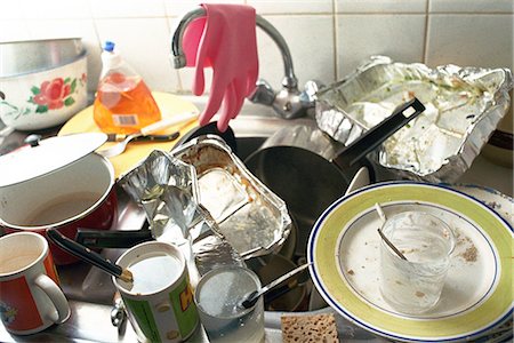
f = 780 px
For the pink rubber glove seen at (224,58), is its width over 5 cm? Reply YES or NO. YES
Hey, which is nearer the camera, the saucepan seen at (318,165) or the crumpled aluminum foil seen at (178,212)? crumpled aluminum foil
